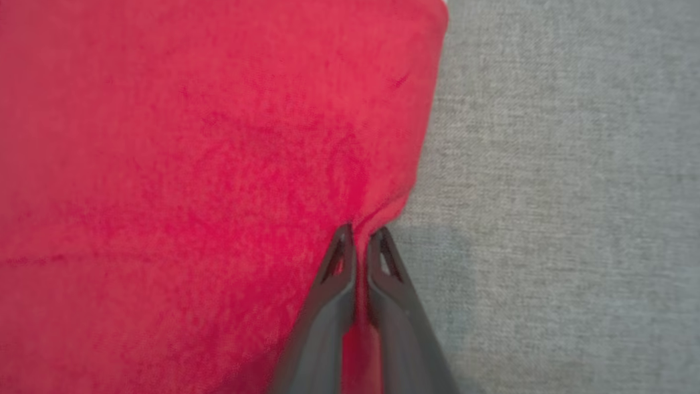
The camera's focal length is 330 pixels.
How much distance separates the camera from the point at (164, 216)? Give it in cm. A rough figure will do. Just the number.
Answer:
11
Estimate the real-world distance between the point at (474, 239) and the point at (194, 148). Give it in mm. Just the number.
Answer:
101
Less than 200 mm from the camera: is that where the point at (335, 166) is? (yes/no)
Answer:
Yes.
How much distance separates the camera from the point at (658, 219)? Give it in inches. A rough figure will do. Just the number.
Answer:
4
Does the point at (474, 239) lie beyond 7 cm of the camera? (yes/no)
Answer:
Yes.
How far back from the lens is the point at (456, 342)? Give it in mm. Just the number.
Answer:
101
